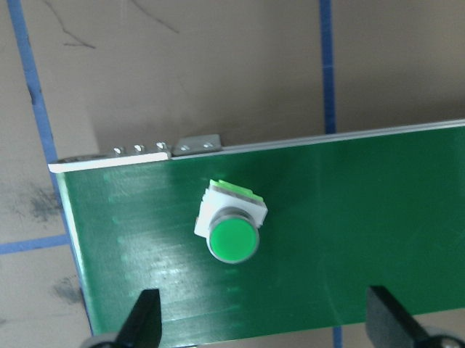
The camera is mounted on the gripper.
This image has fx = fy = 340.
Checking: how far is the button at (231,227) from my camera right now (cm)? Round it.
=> 21 cm
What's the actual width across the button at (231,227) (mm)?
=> 30 mm
